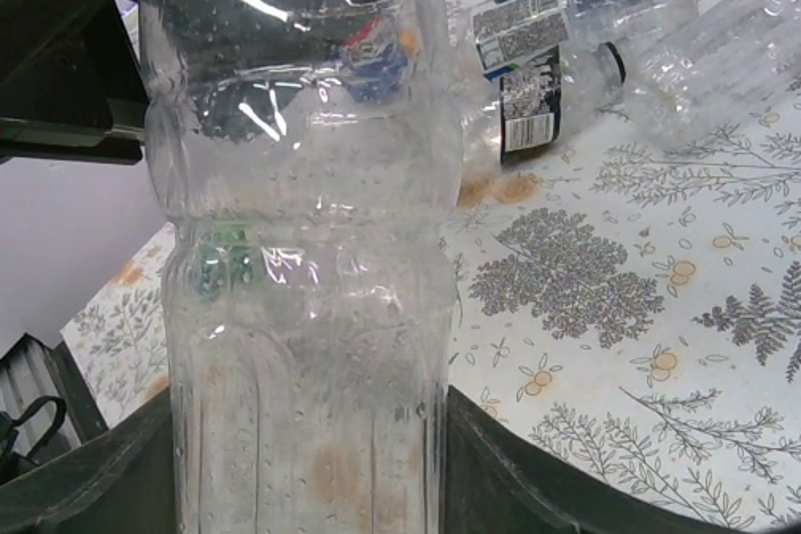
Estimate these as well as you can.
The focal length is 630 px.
**Determine the left-right offset of the bottle located at (720, 67) from the fingertips.**
Just about 24.5 cm right.

**In the direction the gripper is pointing, how far off is the bottle located at (720, 67)?**
28.1 cm along the approach axis.

